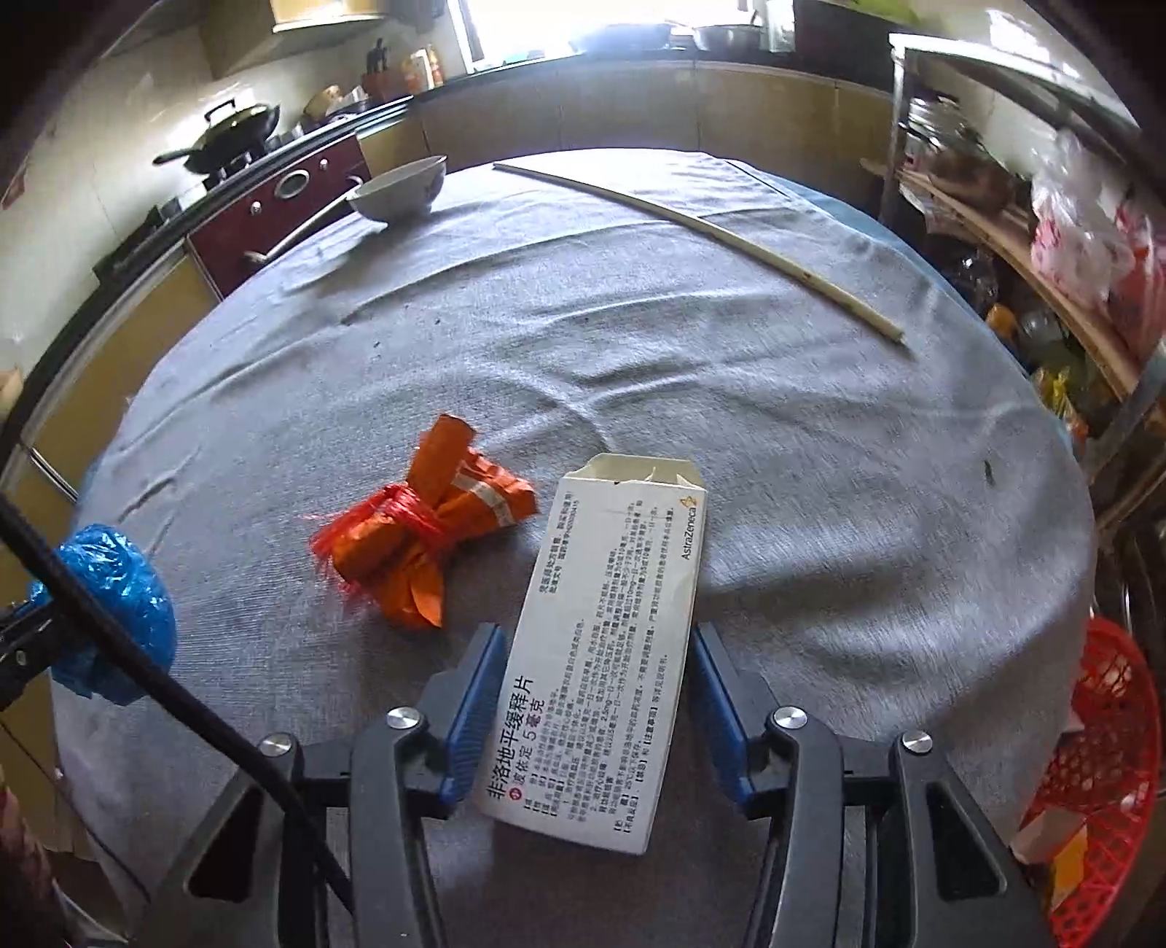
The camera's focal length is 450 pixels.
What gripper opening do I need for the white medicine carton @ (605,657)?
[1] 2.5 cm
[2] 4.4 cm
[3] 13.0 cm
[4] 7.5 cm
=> [2]
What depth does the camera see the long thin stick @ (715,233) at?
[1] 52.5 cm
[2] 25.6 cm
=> [2]
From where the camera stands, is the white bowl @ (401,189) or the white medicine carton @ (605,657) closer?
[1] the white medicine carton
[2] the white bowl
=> [1]
